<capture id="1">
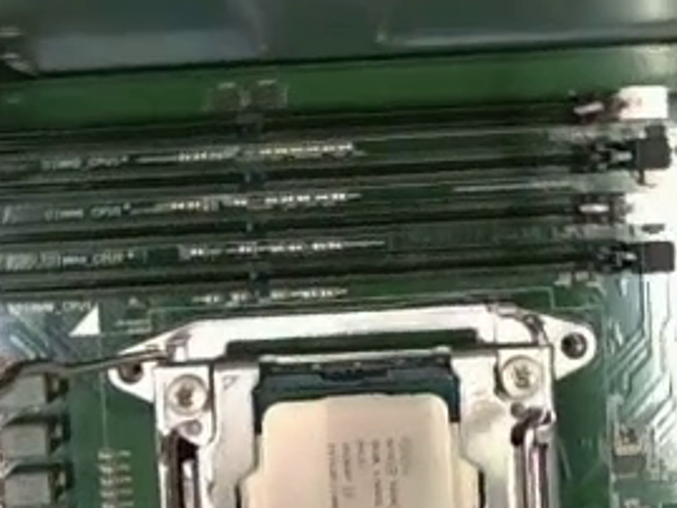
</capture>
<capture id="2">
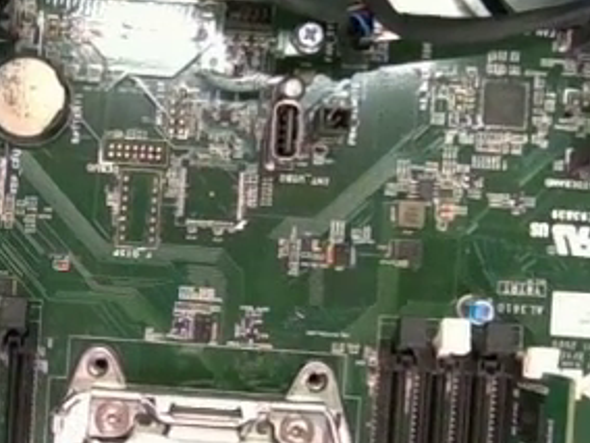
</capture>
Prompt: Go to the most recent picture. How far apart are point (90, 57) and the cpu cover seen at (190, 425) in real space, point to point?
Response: approx 97 millimeters

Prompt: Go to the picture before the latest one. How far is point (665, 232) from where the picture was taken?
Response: Approximately 211 millimeters.

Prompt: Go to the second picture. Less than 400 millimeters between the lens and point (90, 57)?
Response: Yes.

